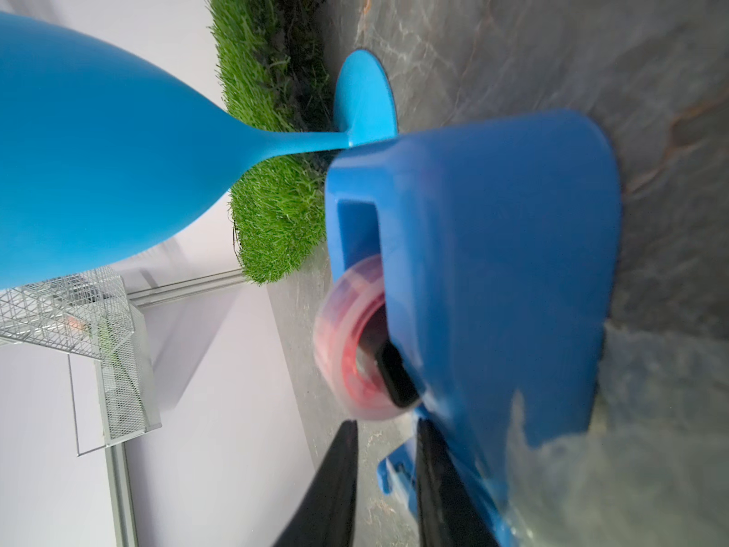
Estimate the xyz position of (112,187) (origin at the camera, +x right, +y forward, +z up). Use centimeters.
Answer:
(-8.2, 10.5, 2.6)

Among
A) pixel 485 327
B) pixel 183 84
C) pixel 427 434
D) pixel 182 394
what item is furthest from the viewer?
pixel 182 394

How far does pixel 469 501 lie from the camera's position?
0.064 meters

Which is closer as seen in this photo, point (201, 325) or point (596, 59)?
point (596, 59)

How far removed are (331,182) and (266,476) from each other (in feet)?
2.879

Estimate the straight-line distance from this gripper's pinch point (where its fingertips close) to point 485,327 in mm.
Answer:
59

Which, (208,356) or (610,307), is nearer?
(610,307)

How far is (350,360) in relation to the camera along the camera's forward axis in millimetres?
72

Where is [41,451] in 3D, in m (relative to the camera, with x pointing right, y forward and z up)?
(-0.663, 0.687, -0.342)

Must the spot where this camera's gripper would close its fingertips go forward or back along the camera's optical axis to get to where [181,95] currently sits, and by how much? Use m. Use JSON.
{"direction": "forward", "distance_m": 0.021}

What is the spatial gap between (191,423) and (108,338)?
0.264 m

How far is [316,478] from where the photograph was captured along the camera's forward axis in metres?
0.073

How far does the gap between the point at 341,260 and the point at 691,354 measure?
78 mm

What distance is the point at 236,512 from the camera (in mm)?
741

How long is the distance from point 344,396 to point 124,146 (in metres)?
0.102

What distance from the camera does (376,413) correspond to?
2.99 inches

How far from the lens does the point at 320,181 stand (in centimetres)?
16.4

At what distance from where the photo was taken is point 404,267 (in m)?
0.055

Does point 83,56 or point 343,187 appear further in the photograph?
point 83,56

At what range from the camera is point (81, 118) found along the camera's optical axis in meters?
0.096

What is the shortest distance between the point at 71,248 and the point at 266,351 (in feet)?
2.610

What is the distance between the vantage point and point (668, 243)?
0.056 meters

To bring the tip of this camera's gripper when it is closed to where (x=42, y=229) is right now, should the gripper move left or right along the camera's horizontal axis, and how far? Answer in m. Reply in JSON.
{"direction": "left", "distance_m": 0.104}

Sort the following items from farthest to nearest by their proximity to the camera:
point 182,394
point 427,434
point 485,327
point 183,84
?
point 182,394
point 183,84
point 427,434
point 485,327

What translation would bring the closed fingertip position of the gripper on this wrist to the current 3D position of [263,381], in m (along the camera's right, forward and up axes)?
(-0.271, 0.739, -0.215)

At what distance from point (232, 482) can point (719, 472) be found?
0.898 meters

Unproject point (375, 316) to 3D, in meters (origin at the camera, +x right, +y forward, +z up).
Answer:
(0.003, 0.071, -0.009)
